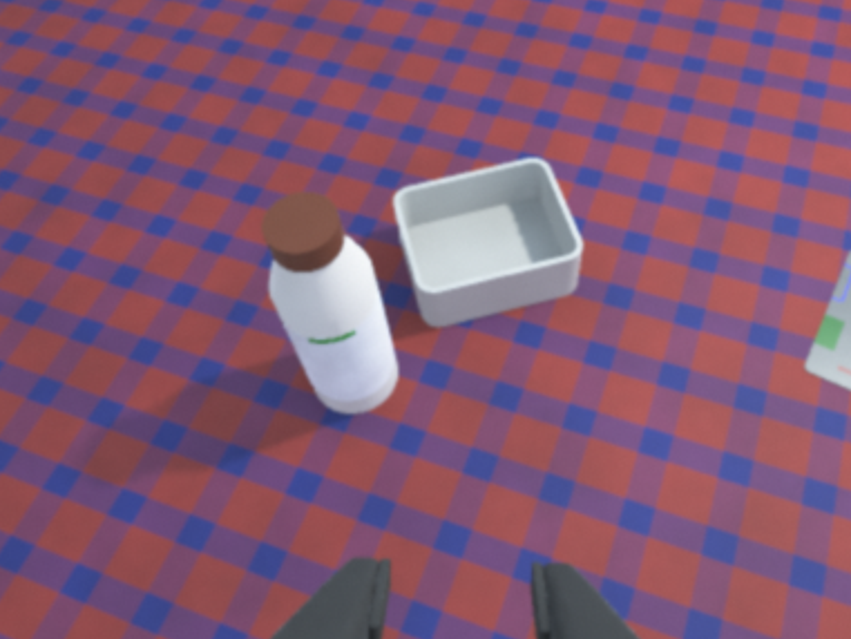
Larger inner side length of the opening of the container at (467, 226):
84 mm
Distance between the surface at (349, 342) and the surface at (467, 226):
140 mm
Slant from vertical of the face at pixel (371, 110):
90°
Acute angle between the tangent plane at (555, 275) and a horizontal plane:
89°
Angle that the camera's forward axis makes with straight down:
32°
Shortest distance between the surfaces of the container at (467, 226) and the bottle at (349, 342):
26 mm
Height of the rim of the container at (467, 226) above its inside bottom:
32 mm
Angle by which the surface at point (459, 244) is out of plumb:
90°
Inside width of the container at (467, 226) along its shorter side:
67 mm
